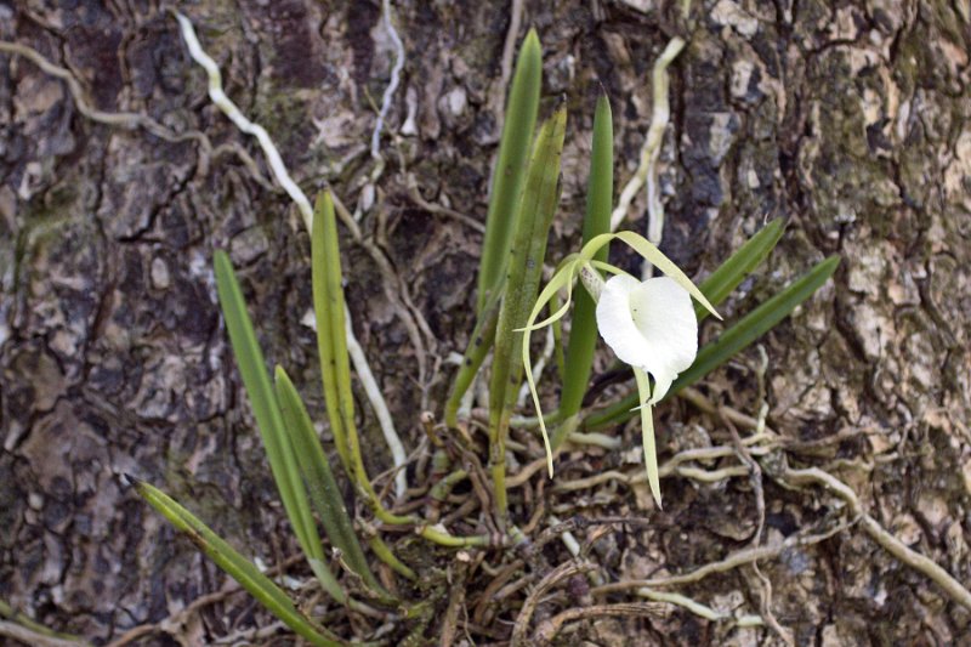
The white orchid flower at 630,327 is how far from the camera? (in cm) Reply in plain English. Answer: 38.1cm, roughly.
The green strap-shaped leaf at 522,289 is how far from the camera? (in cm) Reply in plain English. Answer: 42.9cm, roughly.
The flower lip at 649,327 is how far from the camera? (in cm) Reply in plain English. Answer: 38.6cm, roughly.
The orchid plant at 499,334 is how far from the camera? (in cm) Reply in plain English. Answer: 44.3cm, roughly.
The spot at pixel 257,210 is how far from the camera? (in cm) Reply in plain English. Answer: 53.1cm, roughly.
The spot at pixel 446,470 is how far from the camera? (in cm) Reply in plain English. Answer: 50.6cm, roughly.
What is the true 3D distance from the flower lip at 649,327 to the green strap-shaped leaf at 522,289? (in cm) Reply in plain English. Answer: approx 5.6cm
